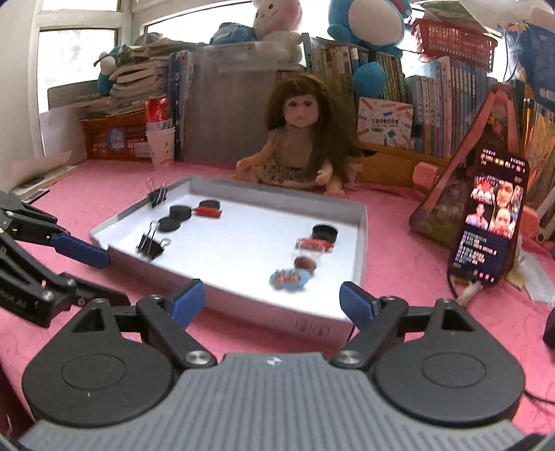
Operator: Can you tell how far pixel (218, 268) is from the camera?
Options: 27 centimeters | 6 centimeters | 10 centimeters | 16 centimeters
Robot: 27 centimeters
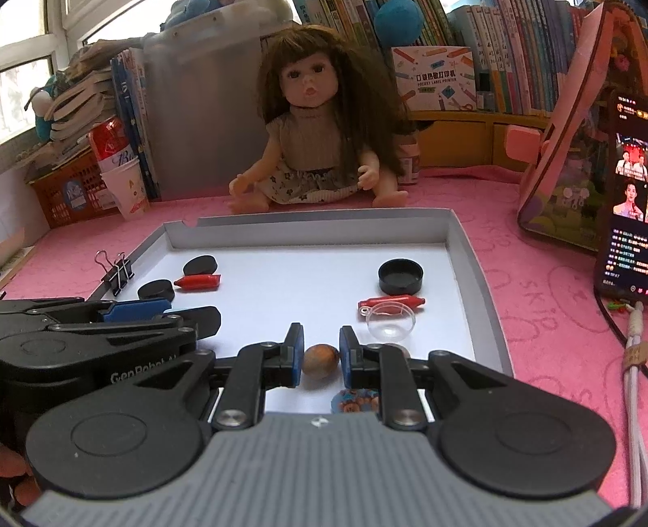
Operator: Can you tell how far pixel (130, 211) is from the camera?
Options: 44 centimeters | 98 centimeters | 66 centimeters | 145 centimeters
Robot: 44 centimeters
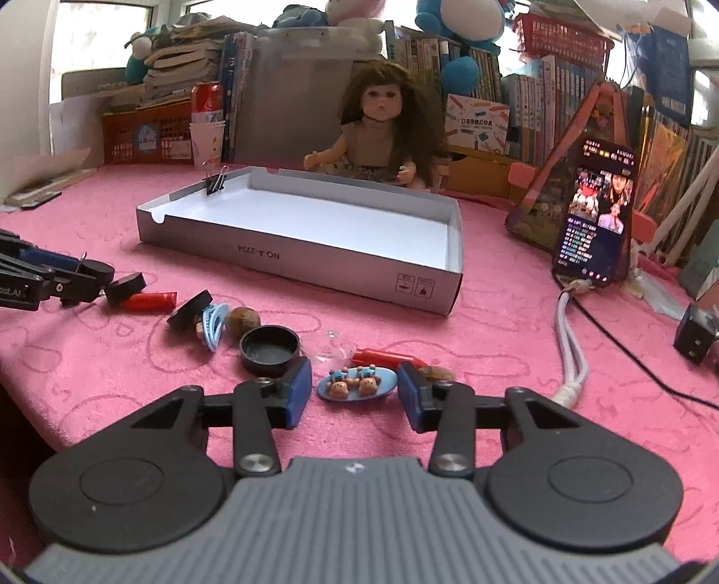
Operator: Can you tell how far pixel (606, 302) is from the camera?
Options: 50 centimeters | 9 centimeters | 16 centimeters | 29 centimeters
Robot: 29 centimeters
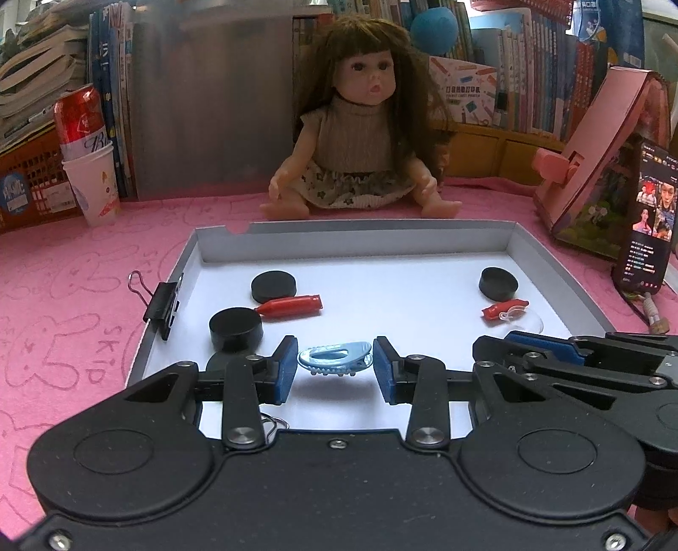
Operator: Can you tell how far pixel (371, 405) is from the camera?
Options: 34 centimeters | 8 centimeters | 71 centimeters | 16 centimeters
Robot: 16 centimeters
